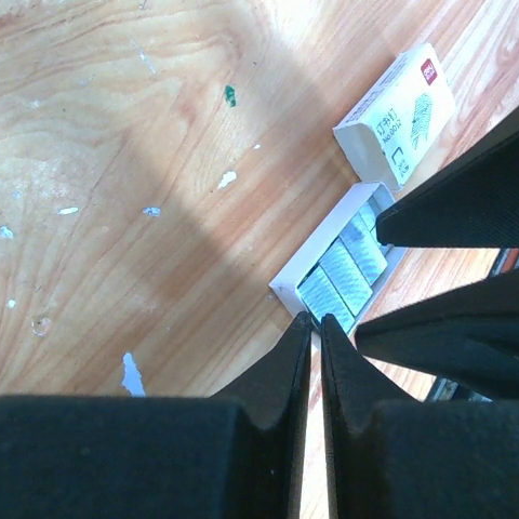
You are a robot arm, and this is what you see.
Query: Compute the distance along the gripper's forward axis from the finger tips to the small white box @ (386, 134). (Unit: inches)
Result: 2.4 in or so.
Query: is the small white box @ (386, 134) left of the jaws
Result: nope
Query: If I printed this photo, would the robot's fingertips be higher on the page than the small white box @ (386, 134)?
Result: Nope.
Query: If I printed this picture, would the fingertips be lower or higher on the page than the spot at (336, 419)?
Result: In the picture, the fingertips appear higher than the spot at (336, 419).
